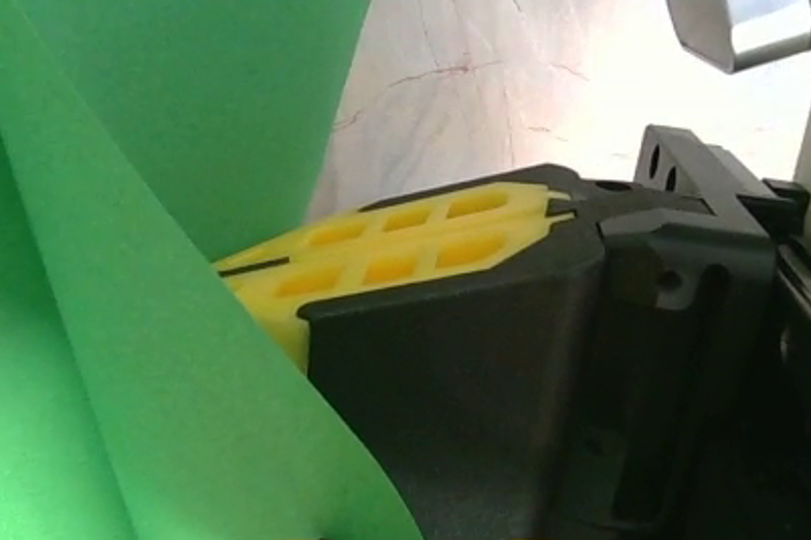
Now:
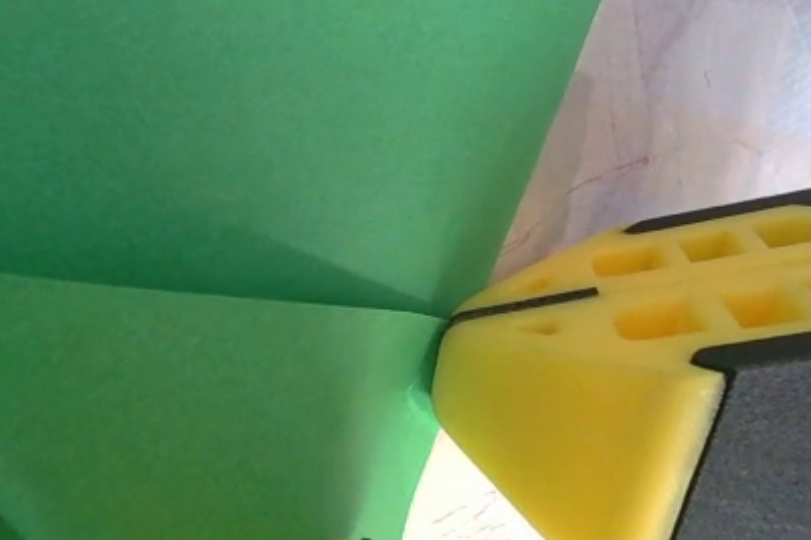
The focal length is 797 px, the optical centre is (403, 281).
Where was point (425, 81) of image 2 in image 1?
out of view
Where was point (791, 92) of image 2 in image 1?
[609, 24]
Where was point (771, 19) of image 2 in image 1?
out of view
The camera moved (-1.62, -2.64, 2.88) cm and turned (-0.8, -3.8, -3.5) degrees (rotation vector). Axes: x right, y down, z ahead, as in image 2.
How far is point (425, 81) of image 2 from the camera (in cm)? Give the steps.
Match in image 1: out of view, so can't triangulate
Depth ≈ 9.5 cm
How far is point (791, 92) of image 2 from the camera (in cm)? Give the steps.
Match in image 1: (609, 24)
Lens distortion: small
Corrected for the turn = (609, 24) rotated by (0.8, 3.8, 3.5) degrees = (684, 21)
Disparity in x = 684 - 791 = -107 px
Pixels from centre = 684 - 403 = 281 px
Depth = (focal length · move right - pixels from centre · move ahead) / disparity = (797 · (-1.62) - 281 · 2.88) / (-107) = (-1291.14 - 809.28) / (-107) = -2100.42 / (-107) = 19.6 cm
